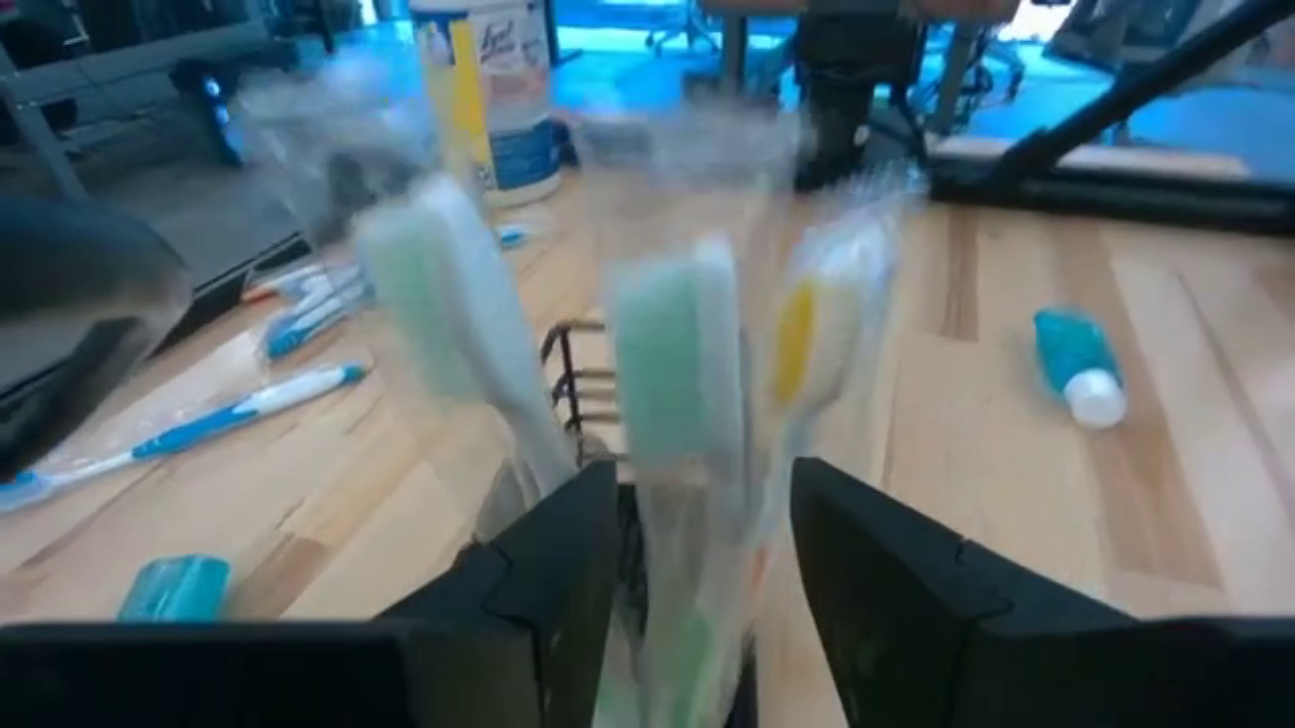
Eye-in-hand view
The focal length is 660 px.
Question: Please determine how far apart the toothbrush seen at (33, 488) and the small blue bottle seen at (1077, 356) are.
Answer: 537 millimetres

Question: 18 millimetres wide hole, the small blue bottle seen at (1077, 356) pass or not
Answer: no

